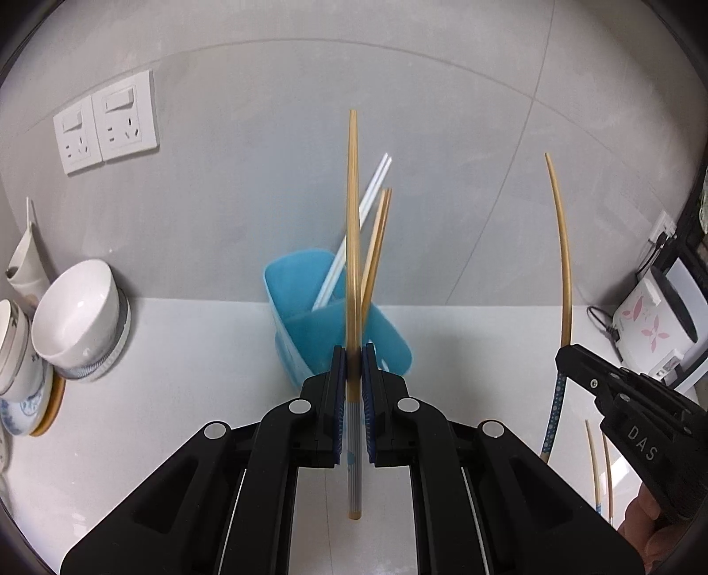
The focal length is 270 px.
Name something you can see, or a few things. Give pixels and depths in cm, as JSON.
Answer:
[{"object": "blue utensil holder", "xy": [305, 319], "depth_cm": 22.6}]

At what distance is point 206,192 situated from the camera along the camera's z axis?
0.789 feet

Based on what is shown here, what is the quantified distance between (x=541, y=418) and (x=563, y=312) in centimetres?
26.2

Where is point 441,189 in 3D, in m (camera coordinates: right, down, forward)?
(0.095, -0.106, 0.263)

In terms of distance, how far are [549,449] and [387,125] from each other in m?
0.284

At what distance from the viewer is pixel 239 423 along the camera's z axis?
25.5cm

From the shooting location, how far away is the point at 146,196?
22.7 cm

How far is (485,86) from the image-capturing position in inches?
6.99

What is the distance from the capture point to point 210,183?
0.767 feet

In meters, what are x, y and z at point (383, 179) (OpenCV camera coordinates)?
(0.031, -0.109, 0.252)

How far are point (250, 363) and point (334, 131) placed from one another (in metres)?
0.271

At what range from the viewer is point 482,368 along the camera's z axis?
340 millimetres

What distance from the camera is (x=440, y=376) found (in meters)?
0.328

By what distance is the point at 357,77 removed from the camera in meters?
0.176

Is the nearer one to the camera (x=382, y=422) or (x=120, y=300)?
(x=382, y=422)

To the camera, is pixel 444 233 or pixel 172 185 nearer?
pixel 172 185

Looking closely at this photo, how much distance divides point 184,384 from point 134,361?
0.305ft
